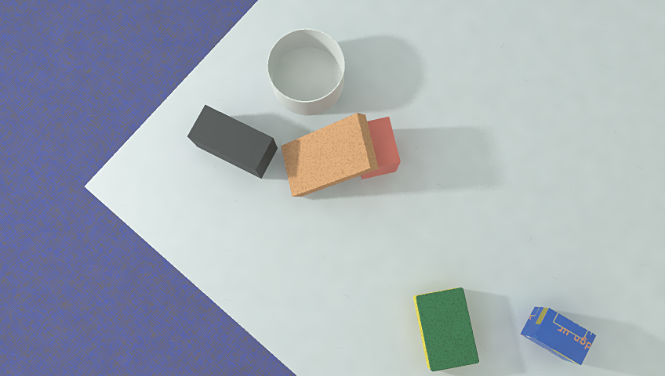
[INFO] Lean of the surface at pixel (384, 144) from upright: 90 deg
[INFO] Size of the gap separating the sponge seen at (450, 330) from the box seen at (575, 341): 7 centimetres
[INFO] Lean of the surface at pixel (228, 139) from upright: 90 deg
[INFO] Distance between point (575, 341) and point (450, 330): 17 centimetres
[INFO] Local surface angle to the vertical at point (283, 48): 1 deg
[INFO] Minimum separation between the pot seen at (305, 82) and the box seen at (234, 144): 6 centimetres
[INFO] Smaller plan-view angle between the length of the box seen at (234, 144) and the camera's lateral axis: 27 deg
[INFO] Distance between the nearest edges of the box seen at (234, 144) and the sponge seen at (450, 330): 29 centimetres
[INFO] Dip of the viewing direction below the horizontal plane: 80 deg
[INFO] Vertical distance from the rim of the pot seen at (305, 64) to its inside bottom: 6 centimetres
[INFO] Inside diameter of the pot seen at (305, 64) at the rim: 11 centimetres
